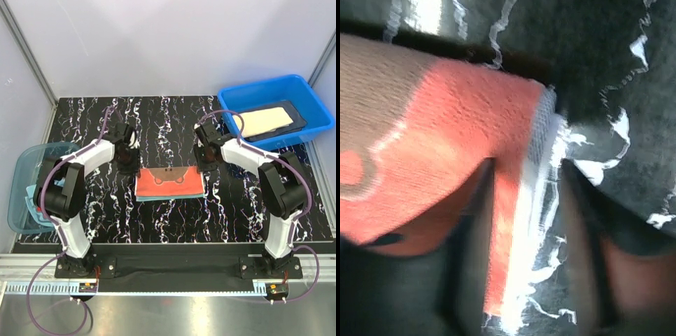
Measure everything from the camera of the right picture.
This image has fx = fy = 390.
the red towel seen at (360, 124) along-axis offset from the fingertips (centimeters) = 1.9
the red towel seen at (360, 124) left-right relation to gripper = left
